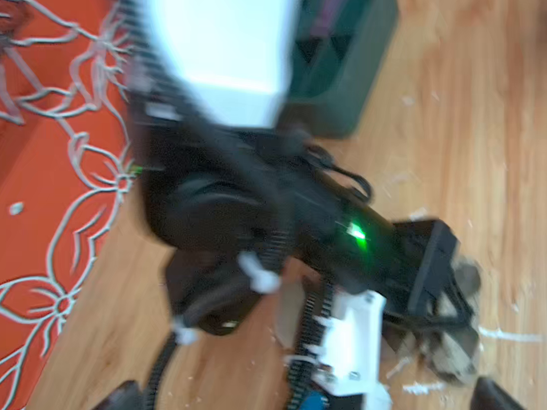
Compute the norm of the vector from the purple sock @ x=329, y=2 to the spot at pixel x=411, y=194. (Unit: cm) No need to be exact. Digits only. 29
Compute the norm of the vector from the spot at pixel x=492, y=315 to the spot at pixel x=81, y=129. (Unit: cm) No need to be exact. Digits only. 69
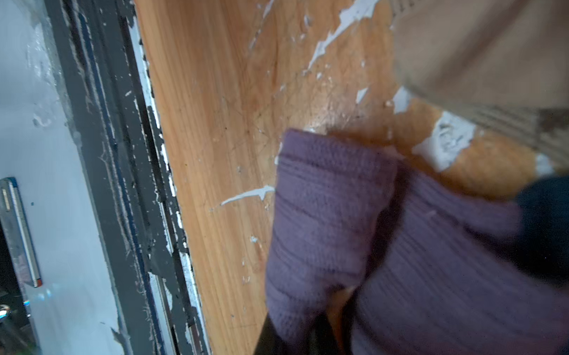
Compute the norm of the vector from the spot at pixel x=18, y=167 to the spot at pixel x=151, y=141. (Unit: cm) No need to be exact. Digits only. 31
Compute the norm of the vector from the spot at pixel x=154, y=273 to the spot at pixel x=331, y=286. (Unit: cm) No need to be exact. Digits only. 17
